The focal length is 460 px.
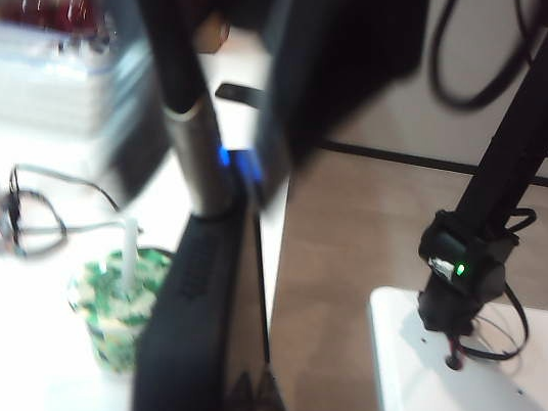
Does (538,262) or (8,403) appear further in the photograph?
(538,262)

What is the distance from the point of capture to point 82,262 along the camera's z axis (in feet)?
1.778

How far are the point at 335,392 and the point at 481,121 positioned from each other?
166.5 cm

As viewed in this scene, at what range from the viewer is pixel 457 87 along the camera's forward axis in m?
2.231

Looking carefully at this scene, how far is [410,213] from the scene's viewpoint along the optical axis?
7.024 ft

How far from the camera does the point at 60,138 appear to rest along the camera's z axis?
760mm

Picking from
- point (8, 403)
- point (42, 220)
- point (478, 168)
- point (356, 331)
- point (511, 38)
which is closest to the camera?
point (8, 403)

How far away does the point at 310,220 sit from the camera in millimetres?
1977

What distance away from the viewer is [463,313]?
0.489 meters

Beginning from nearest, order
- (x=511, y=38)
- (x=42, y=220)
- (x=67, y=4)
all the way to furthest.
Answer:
(x=42, y=220), (x=67, y=4), (x=511, y=38)

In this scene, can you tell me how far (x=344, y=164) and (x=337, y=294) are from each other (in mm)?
988

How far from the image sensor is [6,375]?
0.417 metres

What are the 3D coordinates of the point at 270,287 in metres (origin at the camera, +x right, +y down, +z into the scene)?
(-0.004, 0.098, 0.551)

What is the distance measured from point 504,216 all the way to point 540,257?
6.028ft

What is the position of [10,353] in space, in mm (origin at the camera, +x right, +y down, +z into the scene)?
(-244, 137, 436)

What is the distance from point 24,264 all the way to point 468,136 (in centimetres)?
232.7

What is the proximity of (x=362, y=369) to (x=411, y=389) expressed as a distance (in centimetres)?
97.4

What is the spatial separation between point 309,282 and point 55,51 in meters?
1.156

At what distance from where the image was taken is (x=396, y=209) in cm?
215.6

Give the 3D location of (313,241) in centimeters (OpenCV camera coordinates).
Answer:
(15.8, 14.6, 185.9)

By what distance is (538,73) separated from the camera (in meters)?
0.385

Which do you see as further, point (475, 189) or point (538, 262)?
point (538, 262)

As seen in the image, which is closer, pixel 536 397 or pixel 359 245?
pixel 536 397
